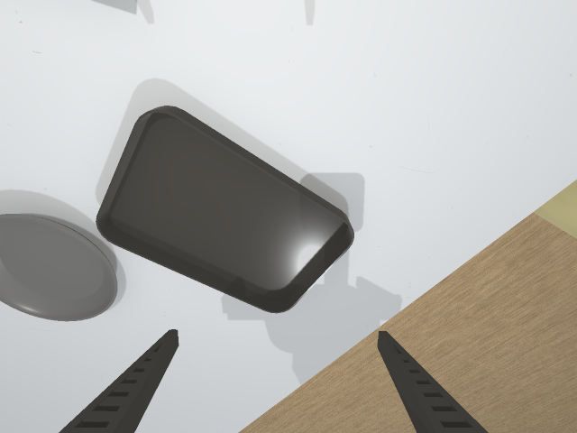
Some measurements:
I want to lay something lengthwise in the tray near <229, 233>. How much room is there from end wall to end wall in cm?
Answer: 19.9
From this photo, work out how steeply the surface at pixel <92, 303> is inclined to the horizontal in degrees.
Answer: 32
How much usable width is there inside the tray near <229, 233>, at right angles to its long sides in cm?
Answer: 13.1
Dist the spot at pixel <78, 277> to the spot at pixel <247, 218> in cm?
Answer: 18.8
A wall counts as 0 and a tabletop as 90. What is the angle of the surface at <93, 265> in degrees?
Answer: 90
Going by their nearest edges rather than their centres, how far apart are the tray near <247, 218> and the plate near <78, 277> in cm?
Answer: 1.7
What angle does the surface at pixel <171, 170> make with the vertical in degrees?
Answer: 90
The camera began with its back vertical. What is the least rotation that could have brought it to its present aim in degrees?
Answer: 60
